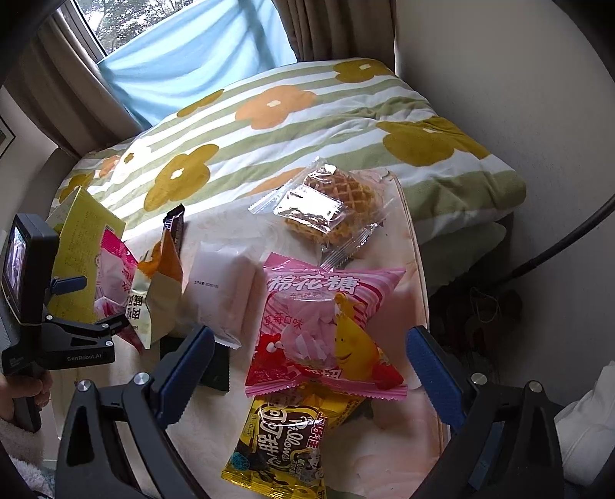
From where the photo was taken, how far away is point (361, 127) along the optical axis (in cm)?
53.0

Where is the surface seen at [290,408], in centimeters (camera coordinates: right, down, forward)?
(-1.1, 9.9, 13.7)

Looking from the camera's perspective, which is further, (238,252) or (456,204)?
(456,204)

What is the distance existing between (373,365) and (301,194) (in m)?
0.162

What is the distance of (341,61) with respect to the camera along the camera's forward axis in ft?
2.364

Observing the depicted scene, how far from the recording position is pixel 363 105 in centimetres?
56.2

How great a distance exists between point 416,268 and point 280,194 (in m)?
0.150

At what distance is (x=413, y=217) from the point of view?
36.8 cm

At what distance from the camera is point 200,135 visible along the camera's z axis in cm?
68.1

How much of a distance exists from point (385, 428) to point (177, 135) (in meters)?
1.042

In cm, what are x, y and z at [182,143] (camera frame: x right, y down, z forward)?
(-45.6, -43.1, 69.4)

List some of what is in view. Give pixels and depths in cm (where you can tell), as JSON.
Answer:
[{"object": "dark cable", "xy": [557, 246]}, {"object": "yellow cocoa bag", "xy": [285, 441], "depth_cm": 11.6}, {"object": "white packet", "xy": [223, 292], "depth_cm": 18.8}, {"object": "pink marshmallow bag", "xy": [327, 326], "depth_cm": 12.8}, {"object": "wrapped waffle", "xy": [331, 207], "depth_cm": 20.4}, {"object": "floral striped duvet", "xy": [308, 115], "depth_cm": 59.3}]

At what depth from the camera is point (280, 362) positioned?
0.137 meters

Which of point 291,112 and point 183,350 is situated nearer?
point 183,350

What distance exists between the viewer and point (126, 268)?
197mm

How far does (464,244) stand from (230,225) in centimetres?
43.6

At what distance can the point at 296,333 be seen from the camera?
13.1 centimetres

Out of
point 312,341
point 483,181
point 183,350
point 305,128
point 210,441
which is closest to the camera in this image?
point 183,350
